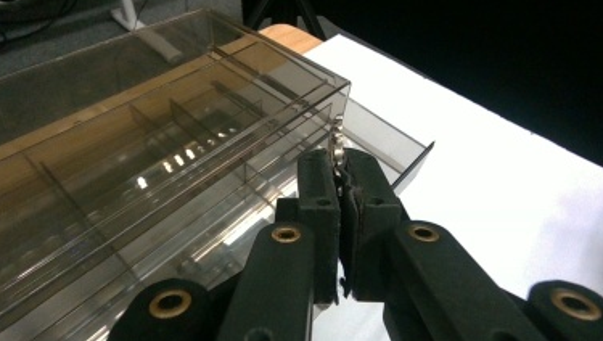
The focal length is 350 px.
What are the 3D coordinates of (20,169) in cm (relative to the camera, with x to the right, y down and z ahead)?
(-17.3, -0.1, 21.2)

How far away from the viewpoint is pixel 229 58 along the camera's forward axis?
268 millimetres

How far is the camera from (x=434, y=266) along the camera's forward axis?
0.064m

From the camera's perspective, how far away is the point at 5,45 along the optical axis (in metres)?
1.425

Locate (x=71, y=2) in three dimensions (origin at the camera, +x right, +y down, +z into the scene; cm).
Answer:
(-113.0, -82.6, 169.1)

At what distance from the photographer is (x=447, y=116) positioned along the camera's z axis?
0.367 m

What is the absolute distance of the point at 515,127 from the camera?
1.192ft

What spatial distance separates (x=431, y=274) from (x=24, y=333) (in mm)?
149

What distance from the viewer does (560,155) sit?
344 millimetres

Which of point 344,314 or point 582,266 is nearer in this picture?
point 344,314

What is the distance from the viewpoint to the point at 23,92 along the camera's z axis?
0.650 feet

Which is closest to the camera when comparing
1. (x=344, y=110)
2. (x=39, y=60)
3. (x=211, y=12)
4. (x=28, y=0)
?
(x=344, y=110)

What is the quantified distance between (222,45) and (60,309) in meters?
0.201

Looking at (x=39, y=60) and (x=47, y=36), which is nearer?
(x=39, y=60)

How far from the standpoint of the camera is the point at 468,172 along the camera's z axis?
0.316 meters

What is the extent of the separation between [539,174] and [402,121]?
0.134 meters
